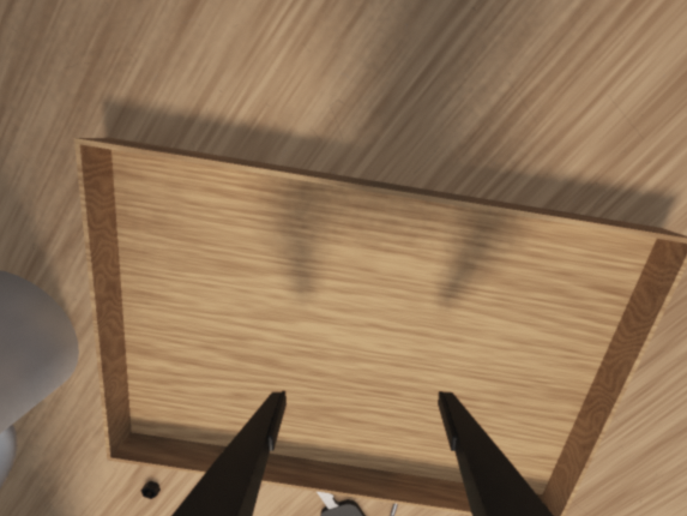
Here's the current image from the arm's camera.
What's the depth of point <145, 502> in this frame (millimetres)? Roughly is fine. 254 millimeters
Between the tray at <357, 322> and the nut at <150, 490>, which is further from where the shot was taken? the nut
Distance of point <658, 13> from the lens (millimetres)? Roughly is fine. 145 millimeters
